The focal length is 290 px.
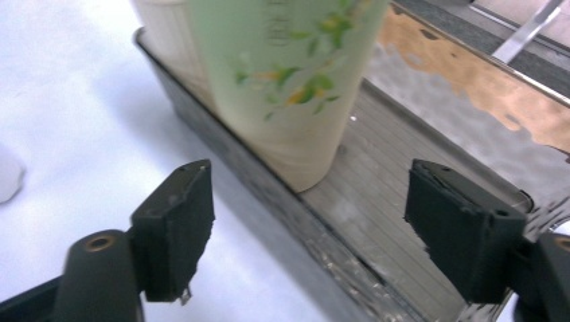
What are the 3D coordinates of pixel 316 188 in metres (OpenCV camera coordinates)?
(0.024, 0.021, 0.218)

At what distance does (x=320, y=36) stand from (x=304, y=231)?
0.352 feet

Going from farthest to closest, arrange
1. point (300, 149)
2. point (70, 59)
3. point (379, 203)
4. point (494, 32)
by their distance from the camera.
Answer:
point (494, 32), point (70, 59), point (379, 203), point (300, 149)

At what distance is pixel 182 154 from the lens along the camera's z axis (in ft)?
0.761

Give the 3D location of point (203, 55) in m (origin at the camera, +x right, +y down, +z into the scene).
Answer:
(-0.034, -0.044, 0.121)

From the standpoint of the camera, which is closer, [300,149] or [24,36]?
[300,149]

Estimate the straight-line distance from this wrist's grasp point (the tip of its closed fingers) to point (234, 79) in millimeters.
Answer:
47

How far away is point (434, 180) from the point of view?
0.085 metres

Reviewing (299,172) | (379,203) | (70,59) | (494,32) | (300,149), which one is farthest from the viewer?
(494,32)

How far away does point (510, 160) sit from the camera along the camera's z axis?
0.688ft

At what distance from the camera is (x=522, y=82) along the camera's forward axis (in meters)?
0.173

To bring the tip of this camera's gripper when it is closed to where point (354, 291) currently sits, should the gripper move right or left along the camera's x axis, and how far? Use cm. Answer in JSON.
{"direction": "right", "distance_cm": 3.1}

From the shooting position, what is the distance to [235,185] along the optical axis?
22.0 centimetres

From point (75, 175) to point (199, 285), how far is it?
13.1cm

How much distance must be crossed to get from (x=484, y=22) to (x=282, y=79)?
5.154ft

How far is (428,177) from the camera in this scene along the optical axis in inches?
3.45

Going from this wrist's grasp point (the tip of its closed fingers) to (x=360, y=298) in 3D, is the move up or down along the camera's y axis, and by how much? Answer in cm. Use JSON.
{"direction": "down", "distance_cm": 7.0}

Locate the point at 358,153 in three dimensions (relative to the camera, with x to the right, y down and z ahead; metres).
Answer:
(0.059, -0.006, 0.232)

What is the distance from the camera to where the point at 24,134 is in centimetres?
24.0

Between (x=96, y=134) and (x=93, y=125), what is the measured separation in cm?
1.1

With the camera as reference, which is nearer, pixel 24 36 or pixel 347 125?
pixel 347 125

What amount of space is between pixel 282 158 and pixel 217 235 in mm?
83

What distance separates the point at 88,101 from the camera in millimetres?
257

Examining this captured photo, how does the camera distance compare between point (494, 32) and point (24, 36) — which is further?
point (494, 32)

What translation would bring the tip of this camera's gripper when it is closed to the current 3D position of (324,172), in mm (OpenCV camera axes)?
(20, 2, 99)

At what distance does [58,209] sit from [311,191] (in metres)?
0.185

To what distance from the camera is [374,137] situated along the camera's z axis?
239mm
